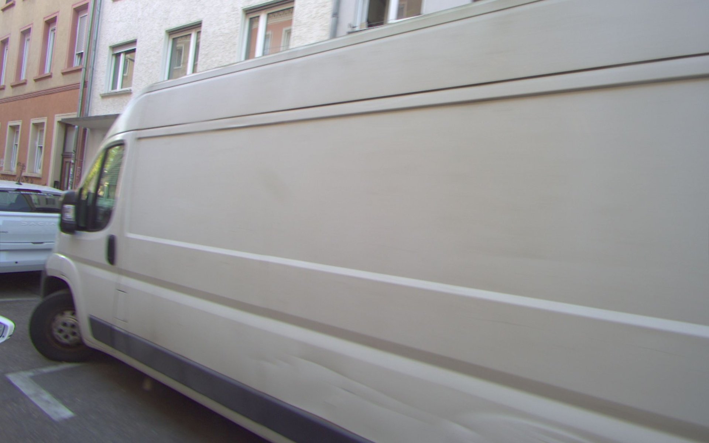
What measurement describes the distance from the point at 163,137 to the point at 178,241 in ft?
2.33

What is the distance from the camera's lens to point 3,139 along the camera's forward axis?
47.0ft

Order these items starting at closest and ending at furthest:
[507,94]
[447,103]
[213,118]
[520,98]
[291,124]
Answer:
[507,94], [447,103], [520,98], [291,124], [213,118]

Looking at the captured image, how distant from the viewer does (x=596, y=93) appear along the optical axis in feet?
3.90

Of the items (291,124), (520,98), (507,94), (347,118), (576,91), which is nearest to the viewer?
(576,91)

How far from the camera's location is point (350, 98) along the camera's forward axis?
1.55 meters

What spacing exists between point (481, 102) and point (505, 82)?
0.09m

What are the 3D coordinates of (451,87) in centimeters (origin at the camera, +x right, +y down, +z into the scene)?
(31, -46, 121)

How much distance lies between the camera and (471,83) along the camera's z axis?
114 cm

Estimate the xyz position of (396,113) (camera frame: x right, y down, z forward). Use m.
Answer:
(0.14, -0.41, 1.30)

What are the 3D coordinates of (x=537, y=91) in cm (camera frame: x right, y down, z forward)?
(63, -47, 127)

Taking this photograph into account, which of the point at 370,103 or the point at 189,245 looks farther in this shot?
the point at 189,245

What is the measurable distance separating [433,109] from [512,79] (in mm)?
270

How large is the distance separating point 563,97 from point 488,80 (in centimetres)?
22

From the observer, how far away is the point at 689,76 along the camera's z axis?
41.5 inches

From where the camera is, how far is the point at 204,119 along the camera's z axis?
2232mm

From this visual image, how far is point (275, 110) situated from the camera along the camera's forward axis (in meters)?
1.93

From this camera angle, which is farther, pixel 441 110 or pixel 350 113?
pixel 350 113

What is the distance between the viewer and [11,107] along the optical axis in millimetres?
14047

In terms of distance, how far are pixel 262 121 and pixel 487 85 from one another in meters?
1.25

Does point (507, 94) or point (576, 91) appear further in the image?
point (507, 94)

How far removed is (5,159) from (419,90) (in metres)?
19.1

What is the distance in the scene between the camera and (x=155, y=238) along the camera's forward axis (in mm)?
2422
